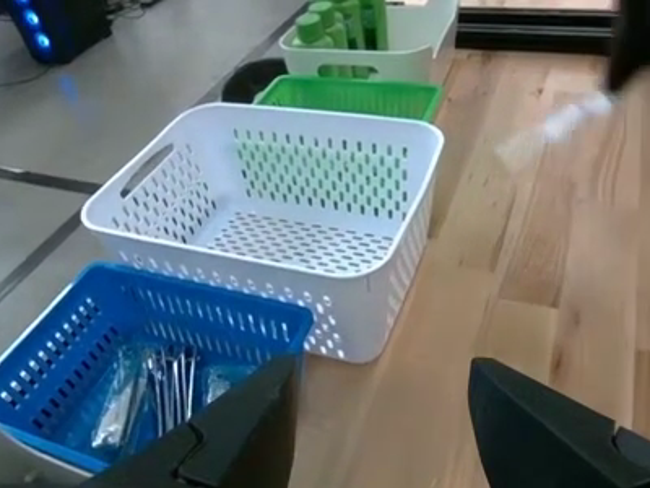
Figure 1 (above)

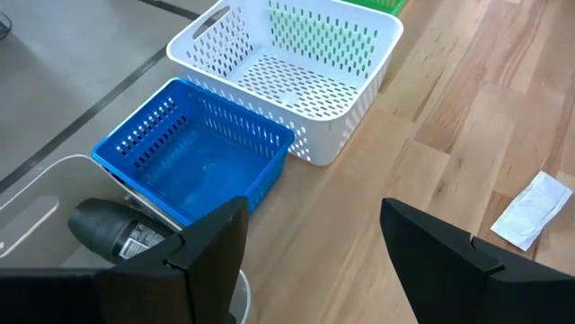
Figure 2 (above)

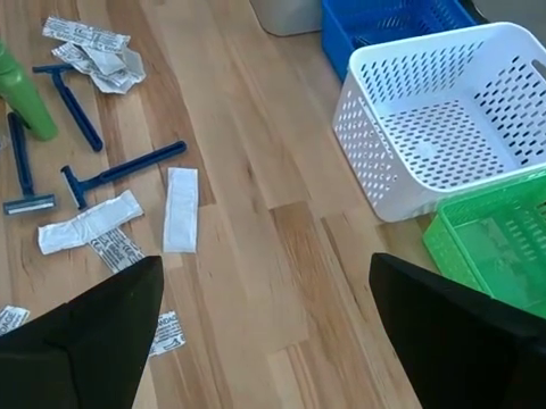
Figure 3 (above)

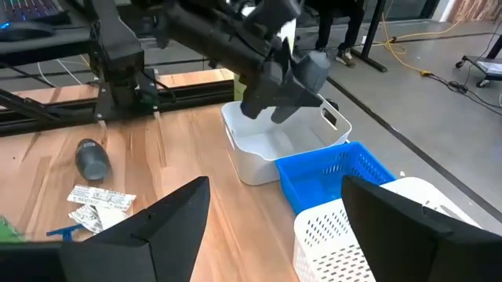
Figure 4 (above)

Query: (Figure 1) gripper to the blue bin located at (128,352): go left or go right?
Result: Looks like left.
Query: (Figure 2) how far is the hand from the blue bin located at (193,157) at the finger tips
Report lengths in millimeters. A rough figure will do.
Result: It's 234mm.
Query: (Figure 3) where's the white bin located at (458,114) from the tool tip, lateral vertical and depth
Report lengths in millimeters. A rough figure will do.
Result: You'd move 236mm to the right, 6mm up and 324mm forward.
